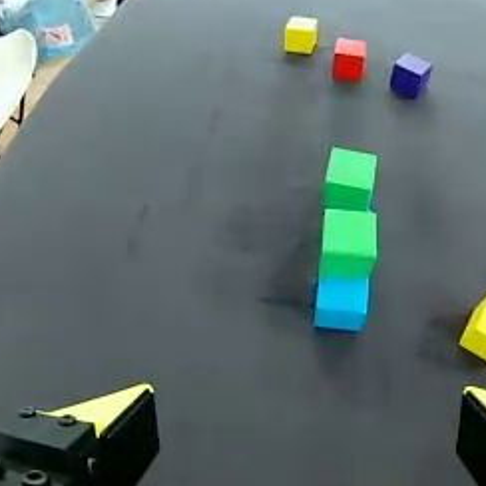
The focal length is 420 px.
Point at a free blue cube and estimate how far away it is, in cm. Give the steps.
Location: (341, 295)
Edges: (315, 303), (367, 303)
Apparent size = 367 - 315 = 52 px
Physical size ≈ 3.1 cm
Depth = focal length * physical size / apparent size = 420 * 3.1 / 52 = 25.0 cm
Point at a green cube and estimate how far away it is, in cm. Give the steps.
Location: (347, 230)
Edges: (346, 278), (352, 213)
Apparent size = sqrt((352 - 346)^2 + (278 - 213)^2) = 65 px
Physical size ≈ 3.8 cm
Depth = focal length * physical size / apparent size = 420 * 3.8 / 65 = 24.6 cm
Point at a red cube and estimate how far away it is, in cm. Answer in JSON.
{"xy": [351, 50], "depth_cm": 38.5}
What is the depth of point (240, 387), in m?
0.24
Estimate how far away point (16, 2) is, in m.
1.33
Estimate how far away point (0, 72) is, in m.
0.97
